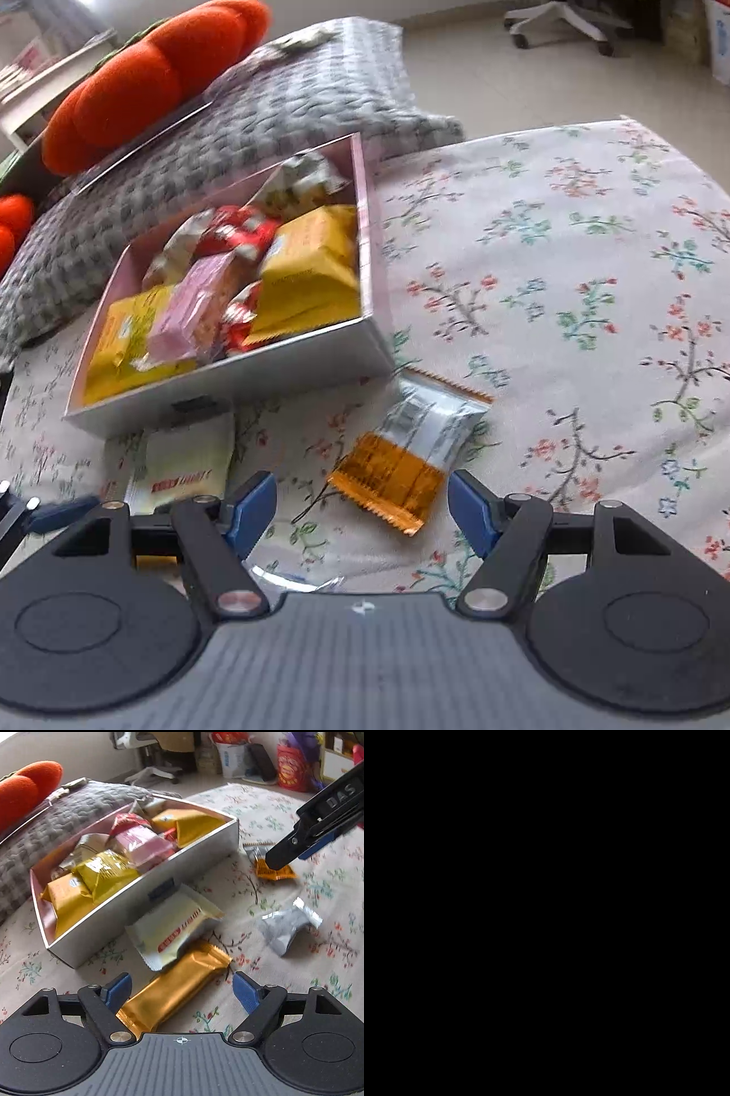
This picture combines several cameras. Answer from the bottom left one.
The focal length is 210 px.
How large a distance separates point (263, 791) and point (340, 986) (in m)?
0.457

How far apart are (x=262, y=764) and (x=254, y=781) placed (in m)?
0.166

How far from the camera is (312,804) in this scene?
0.347 ft

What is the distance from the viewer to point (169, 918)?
0.653ft

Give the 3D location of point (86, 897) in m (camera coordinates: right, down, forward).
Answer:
(-0.097, -0.018, 0.197)

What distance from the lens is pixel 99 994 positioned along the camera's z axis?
9.4 centimetres

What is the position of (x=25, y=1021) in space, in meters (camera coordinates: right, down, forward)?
(-0.060, 0.040, 0.055)

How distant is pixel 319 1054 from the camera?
0.137 feet

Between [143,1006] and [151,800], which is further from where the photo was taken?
[151,800]

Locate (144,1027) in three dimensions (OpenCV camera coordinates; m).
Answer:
(-0.029, 0.087, 0.142)

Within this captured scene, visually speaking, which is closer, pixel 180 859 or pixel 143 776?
pixel 180 859

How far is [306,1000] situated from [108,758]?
2.457 m

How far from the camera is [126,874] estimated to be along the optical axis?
0.203 m

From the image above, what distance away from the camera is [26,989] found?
0.185 meters

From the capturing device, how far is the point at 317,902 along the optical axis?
7.68 inches

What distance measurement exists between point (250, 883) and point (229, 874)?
2.7cm

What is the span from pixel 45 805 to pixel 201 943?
1.485ft

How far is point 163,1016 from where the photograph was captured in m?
0.147

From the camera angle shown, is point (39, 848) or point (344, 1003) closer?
point (344, 1003)

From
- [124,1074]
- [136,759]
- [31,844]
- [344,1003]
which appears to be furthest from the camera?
[136,759]

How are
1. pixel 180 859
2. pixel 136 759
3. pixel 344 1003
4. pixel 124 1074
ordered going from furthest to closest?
pixel 136 759
pixel 180 859
pixel 344 1003
pixel 124 1074

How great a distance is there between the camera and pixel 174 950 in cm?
17.6

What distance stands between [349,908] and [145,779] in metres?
1.881
